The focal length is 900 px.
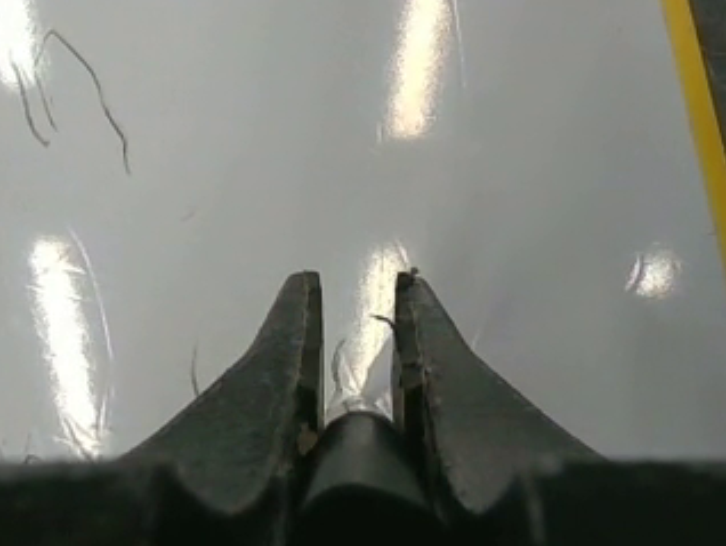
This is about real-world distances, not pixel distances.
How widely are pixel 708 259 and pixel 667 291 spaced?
12mm

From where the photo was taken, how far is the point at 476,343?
220 mm

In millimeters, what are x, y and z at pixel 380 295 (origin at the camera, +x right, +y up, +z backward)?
(4, -5, -223)

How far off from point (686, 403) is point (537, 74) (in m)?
0.084

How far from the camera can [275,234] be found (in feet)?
0.741

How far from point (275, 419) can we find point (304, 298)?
0.046 metres

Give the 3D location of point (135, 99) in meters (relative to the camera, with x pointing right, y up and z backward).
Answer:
(-0.058, 0.045, -0.227)

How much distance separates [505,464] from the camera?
7.9 cm

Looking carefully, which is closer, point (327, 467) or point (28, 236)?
point (327, 467)

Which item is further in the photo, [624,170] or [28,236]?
[28,236]

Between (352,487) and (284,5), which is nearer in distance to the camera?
(352,487)

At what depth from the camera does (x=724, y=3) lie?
31.4 cm

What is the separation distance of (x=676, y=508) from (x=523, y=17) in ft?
0.587

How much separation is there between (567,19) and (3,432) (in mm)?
191

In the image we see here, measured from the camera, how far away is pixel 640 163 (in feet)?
0.658

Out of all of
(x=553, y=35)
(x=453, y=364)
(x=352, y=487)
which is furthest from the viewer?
(x=553, y=35)

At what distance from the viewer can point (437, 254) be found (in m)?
0.217

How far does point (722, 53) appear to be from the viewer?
0.309 meters

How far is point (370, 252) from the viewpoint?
22.1cm

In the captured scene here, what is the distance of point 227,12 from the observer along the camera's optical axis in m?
0.216

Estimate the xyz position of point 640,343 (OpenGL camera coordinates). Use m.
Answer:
(0.065, -0.016, -0.210)

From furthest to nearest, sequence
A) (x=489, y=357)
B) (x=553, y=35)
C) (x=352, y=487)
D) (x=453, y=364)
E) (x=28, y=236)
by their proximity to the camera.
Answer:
(x=28, y=236)
(x=489, y=357)
(x=553, y=35)
(x=453, y=364)
(x=352, y=487)

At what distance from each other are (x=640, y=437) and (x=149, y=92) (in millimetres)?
148
